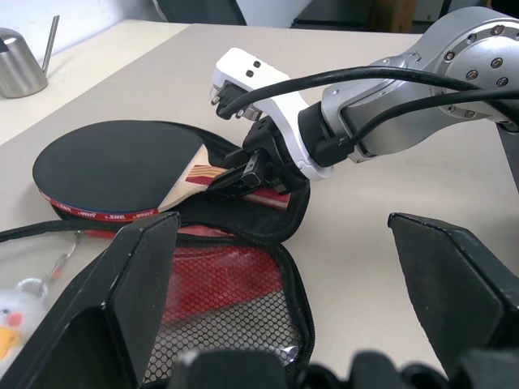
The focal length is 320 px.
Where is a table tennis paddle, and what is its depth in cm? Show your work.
Location: (119, 170)
Edges: (41, 193), (204, 145)
Apparent span = sqrt((204 - 41)^2 + (193 - 145)^2) = 170 px
Physical span: about 16.0 cm
Distance = focal length * physical span / apparent span = 320 * 16.0 / 170 = 30.1 cm
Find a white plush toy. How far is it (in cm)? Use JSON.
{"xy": [22, 309], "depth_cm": 22.2}
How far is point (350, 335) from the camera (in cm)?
21.2
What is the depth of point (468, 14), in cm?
17.6
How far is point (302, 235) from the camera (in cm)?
27.6
